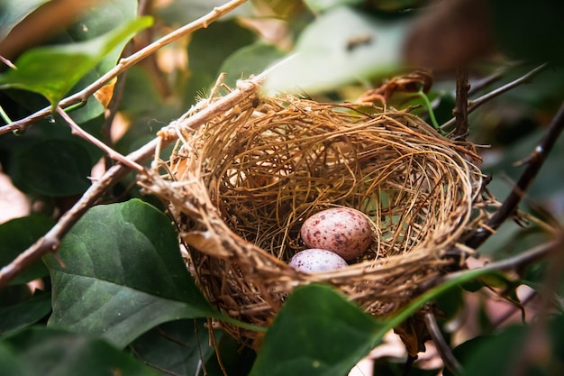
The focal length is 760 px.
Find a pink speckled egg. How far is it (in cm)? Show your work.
Pixel: (338, 232)
Edges: (302, 227), (371, 235)
Span in pixels = √((371 − 302)² + (235 − 227)²) = 69 px
Actual span ≈ 2.1 cm
Distance from the camera = focal length × actual span ÷ span in pixels = 760 × 2.1 ÷ 69 = 23.1 cm
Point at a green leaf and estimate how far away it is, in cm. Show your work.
Pixel: (122, 275)
Edges: (50, 271), (189, 275)
Span in pixels = √((189 − 50)² + (275 − 271)²) = 139 px
Actual span ≈ 3.5 cm
Distance from the camera = focal length × actual span ÷ span in pixels = 760 × 3.5 ÷ 139 = 19.1 cm
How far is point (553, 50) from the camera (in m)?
0.137
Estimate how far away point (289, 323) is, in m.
0.157
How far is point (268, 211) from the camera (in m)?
0.249
